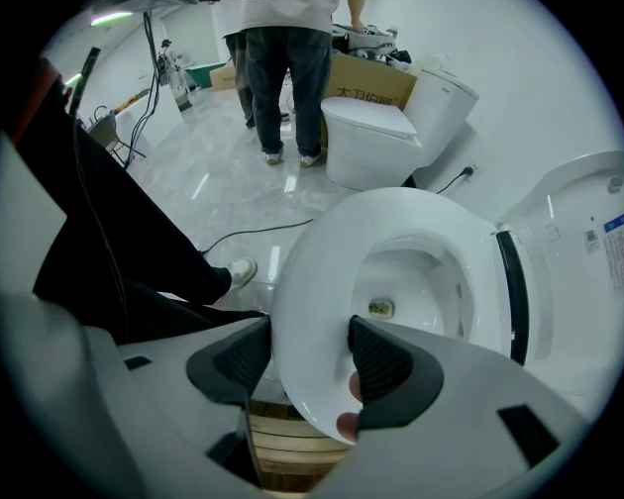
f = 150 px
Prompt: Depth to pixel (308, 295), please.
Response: Pixel (308, 295) appears at a camera distance of 9.2 cm.

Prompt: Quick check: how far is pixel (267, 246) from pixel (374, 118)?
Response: distance from pixel (267, 246) to pixel (374, 118) is roughly 73.6 cm

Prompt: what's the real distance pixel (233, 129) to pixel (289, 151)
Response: A string stretched from pixel (233, 129) to pixel (289, 151) would measure 69.1 cm.

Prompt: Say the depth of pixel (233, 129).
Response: The z-distance from the camera to pixel (233, 129) is 103.3 cm.

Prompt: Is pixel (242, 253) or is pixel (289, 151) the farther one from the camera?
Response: Ranking pixel (242, 253) and pixel (289, 151) by depth, the farther comes out as pixel (289, 151).

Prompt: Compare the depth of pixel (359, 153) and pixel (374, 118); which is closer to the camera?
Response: Looking at pixel (359, 153) and pixel (374, 118), the camera sits closer to pixel (374, 118).

